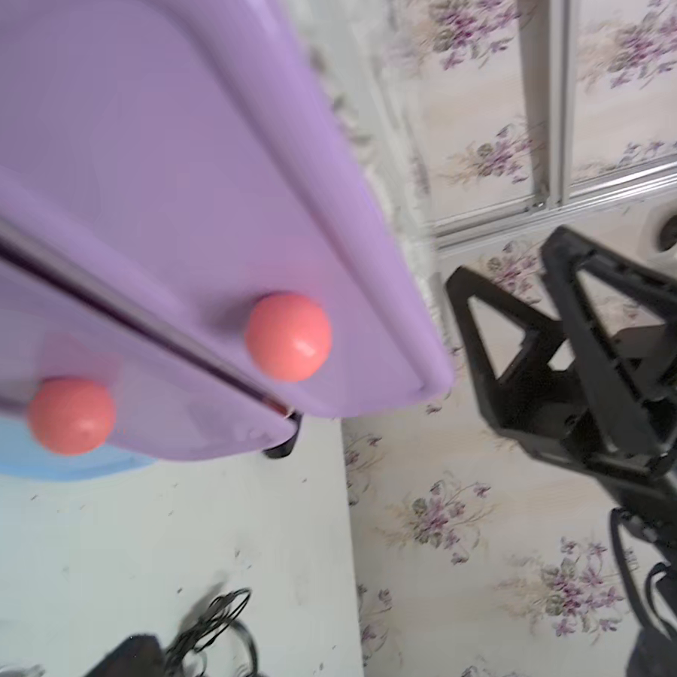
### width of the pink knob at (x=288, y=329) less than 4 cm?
Yes

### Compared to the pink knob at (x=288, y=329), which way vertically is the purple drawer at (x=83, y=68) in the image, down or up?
Up

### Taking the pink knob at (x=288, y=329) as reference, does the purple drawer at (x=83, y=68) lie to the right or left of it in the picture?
Left

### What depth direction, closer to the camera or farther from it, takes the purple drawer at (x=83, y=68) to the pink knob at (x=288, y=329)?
Farther

